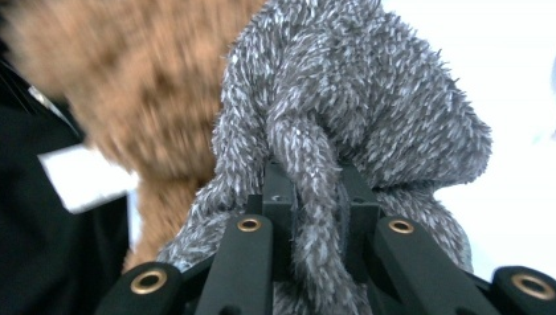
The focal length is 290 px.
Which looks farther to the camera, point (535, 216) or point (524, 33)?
point (524, 33)

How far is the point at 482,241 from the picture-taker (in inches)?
6.66

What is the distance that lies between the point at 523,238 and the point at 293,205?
170mm

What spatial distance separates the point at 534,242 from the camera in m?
0.164

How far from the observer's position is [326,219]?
7.9 cm

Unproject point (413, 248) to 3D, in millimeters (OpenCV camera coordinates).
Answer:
(30, 20, 63)

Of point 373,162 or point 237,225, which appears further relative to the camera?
point 373,162

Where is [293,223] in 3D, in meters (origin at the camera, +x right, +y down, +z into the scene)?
(0.004, 0.017, 0.077)

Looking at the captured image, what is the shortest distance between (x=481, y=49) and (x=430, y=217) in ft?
0.794

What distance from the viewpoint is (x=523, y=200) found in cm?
17.8

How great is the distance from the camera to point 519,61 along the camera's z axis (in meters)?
0.241

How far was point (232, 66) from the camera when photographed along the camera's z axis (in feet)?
0.350

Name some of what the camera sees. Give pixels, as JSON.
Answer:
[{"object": "bear", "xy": [131, 98]}]

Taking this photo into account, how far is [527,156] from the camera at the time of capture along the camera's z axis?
19.3 centimetres

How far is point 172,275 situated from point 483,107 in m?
0.252

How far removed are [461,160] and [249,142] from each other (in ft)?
0.232

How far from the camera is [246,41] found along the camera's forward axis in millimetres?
105
